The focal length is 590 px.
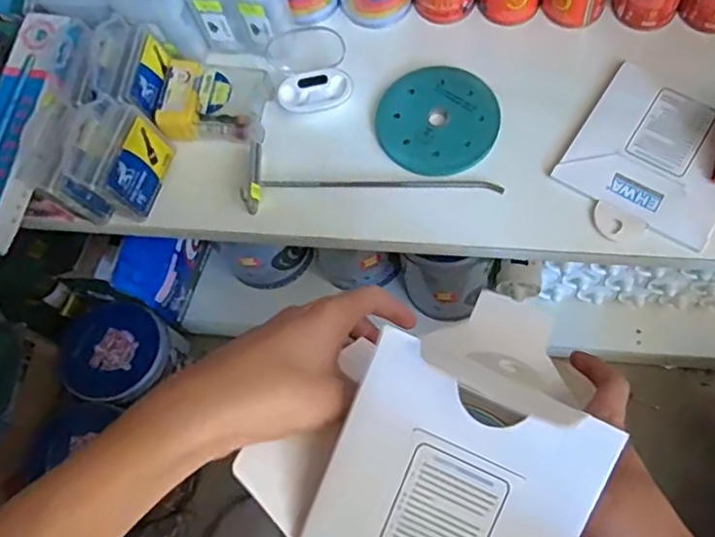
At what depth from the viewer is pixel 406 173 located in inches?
19.08

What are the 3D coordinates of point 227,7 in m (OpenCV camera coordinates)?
(-0.101, -0.212, 0.518)

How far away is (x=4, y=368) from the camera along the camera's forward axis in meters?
0.636

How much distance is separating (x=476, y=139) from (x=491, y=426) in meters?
0.276

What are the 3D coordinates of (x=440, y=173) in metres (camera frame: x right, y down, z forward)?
(0.070, -0.077, 0.484)

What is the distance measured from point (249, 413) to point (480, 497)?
4.72 inches

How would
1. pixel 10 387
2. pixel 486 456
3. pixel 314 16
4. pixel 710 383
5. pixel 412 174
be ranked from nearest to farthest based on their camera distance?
1. pixel 486 456
2. pixel 412 174
3. pixel 314 16
4. pixel 10 387
5. pixel 710 383

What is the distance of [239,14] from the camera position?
0.523 metres

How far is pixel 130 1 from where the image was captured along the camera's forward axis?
20.18 inches

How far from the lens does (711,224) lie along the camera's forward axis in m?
0.424

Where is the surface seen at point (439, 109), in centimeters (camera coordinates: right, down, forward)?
(7.2, -13.3, 50.3)

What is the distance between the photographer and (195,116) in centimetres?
51.6

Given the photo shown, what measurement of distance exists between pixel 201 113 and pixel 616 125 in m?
0.340

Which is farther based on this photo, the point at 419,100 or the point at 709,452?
the point at 709,452

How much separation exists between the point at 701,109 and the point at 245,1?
382 millimetres

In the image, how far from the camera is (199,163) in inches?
21.57

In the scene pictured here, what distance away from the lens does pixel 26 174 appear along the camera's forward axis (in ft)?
1.581

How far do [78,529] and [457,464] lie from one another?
0.550 ft

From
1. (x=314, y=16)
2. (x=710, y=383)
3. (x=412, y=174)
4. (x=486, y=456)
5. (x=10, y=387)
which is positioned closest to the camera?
(x=486, y=456)

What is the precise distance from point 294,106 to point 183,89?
90mm

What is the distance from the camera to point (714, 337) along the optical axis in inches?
25.89

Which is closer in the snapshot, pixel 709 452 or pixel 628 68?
pixel 628 68

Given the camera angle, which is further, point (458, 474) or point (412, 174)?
point (412, 174)
